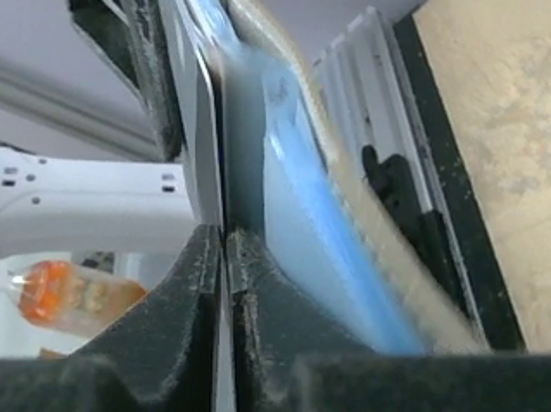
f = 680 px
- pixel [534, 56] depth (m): 0.526
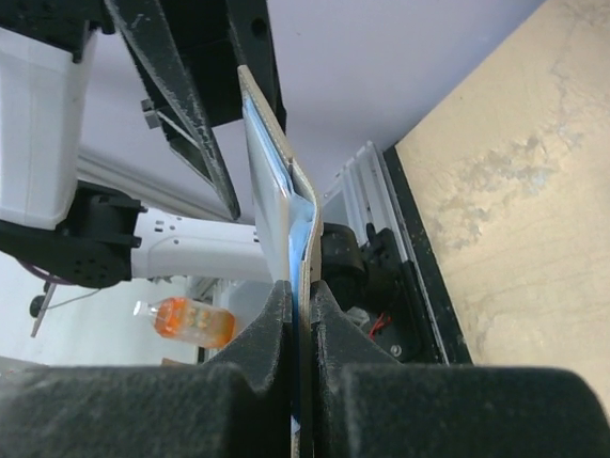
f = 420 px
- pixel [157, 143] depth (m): 0.702
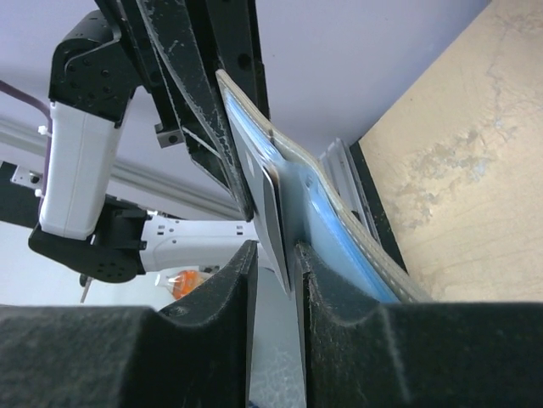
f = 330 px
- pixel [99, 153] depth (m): 0.310
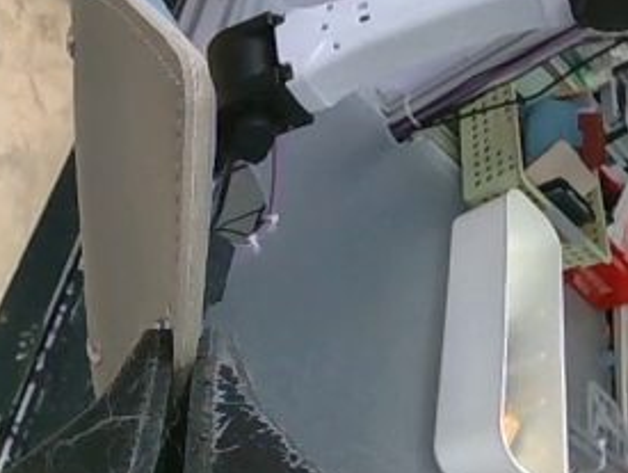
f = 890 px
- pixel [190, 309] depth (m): 0.125
